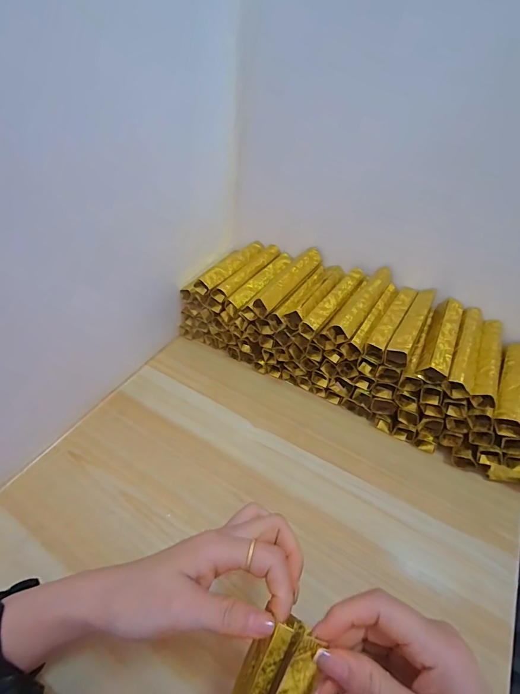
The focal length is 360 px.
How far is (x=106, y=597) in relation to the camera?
0.678 ft

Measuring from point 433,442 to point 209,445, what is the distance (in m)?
0.25

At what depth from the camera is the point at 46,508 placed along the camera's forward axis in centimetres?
34.4

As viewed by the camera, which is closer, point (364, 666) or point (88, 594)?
point (364, 666)

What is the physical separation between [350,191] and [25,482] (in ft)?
1.84

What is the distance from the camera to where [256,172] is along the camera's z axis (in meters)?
0.49

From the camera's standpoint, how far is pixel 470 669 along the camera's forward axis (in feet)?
0.59

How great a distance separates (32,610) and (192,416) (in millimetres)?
234

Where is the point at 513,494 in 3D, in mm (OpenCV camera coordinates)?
(257, 149, 360)

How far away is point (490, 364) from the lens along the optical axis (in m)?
0.36

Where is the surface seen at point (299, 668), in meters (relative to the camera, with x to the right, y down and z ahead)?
(0.021, 0.170, 0.188)

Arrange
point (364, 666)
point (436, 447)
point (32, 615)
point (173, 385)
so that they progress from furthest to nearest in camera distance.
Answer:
point (173, 385)
point (436, 447)
point (32, 615)
point (364, 666)

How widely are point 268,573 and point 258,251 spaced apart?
1.344 feet

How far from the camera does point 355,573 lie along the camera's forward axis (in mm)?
321

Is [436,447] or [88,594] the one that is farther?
[436,447]

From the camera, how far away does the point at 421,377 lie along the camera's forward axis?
1.191 ft

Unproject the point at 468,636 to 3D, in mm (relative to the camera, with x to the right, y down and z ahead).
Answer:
(166, 230, 283)

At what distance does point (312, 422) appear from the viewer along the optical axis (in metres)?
0.43

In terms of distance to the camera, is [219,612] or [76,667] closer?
[219,612]

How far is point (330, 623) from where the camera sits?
0.20 m

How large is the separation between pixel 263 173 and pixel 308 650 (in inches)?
20.11

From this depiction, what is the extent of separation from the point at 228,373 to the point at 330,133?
36.8 centimetres

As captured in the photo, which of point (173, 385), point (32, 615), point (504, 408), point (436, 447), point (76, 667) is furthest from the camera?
point (173, 385)
